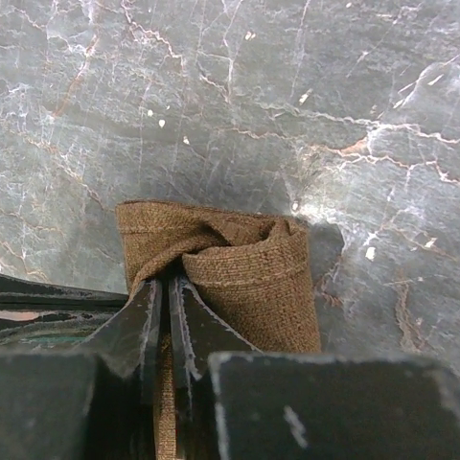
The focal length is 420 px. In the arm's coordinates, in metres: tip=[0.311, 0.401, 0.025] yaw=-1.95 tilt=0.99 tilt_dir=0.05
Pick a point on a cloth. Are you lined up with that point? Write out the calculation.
Cloth: pixel (240, 251)
Going straight down, the gripper lands at: (187, 273)
Gap right in the image ≈ 0.034 m
Gap up in the image ≈ 0.011 m
Image right, in the arm's axes = (cos(yaw), sin(yaw)) = (cos(-1.95), sin(-1.95)) = (-0.370, -0.929)
Image up, in the arm's axes = (-sin(yaw), cos(yaw)) = (0.929, -0.370)
Move = gap right · image right + gap up · image up = 0.034 · (-0.370, -0.929) + 0.011 · (0.929, -0.370) = (-0.002, -0.036) m
Target = tip + move = (0.311, 0.401) + (-0.002, -0.036) = (0.309, 0.365) m
Length of the move = √((-0.002)² + (-0.036)²) = 0.036 m
Lined up (within 0.02 m)? 0.036 ≥ 0.02, so no
